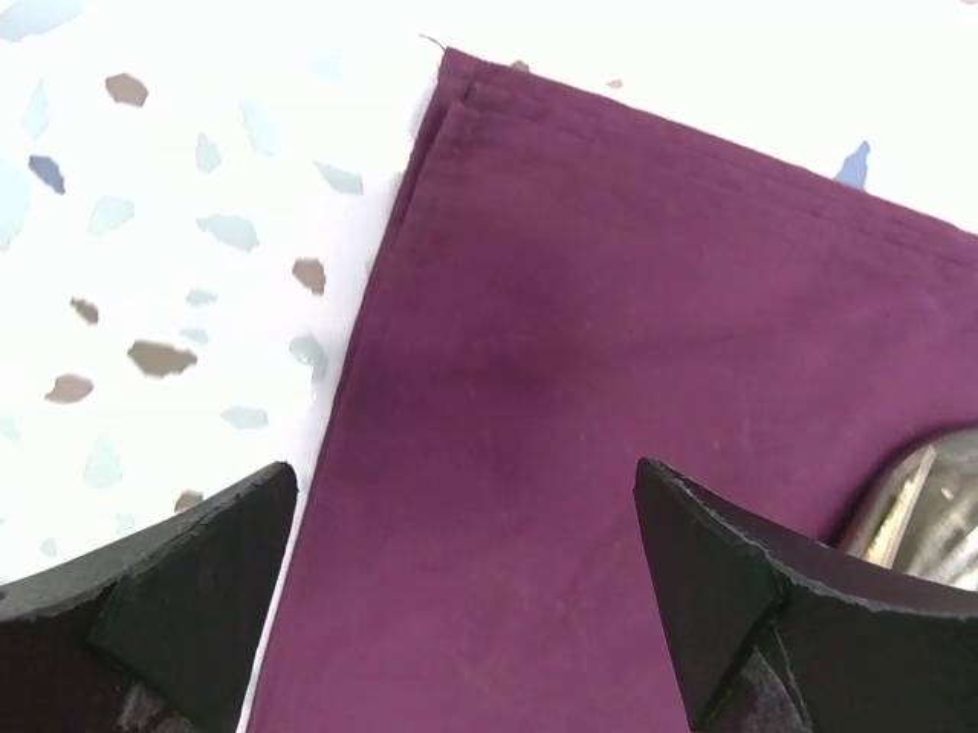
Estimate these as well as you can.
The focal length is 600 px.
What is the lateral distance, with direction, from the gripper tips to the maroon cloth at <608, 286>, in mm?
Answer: Right by 42 millimetres.
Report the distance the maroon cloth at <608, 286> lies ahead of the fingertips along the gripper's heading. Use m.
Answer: 0.058 metres.
